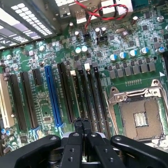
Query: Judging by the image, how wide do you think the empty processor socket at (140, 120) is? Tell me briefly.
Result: Measured across, the empty processor socket at (140, 120) comes to 4.8 centimetres.
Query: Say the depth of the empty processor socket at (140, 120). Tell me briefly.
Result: The empty processor socket at (140, 120) appears at a camera distance of 19.2 centimetres.
